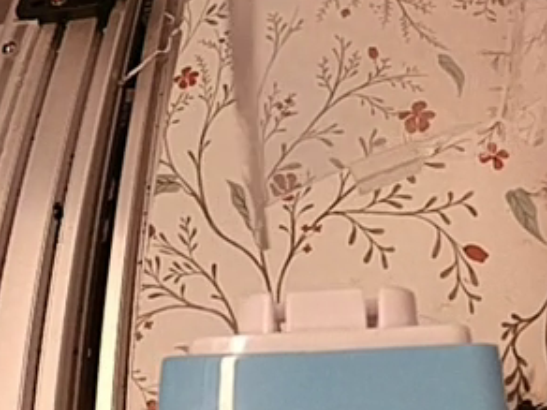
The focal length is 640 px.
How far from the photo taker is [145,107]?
34.8 centimetres

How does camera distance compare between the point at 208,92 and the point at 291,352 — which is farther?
the point at 208,92

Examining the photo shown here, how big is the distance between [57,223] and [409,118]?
190 millimetres

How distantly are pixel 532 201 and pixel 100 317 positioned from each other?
21.1cm

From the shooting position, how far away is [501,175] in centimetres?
29.5

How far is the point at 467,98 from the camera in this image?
321 millimetres

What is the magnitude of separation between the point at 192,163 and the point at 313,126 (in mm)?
65

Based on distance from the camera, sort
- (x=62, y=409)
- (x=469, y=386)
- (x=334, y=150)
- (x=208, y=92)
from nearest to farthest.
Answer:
(x=469, y=386) < (x=62, y=409) < (x=334, y=150) < (x=208, y=92)

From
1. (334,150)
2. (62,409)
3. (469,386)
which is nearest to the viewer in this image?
(469,386)

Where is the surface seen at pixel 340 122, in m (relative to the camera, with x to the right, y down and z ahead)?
(0.034, -0.042, 0.324)

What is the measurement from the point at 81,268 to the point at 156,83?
0.12 m

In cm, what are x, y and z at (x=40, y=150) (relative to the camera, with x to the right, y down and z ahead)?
(-13.1, -2.8, 34.2)

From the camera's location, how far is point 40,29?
39.2 centimetres

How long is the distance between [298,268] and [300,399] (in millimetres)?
223

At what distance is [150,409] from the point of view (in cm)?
26.3

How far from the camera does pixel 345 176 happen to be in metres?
0.31

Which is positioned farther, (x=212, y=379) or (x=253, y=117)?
(x=253, y=117)

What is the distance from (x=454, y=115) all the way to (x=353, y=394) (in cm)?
27.5

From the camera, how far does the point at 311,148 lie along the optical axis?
318mm

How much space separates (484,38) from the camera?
1.117 feet

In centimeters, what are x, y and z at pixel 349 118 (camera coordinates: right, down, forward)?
(3.9, -4.4, 32.4)

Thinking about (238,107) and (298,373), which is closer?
(298,373)

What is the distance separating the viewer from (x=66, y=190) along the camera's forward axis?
33.0 centimetres
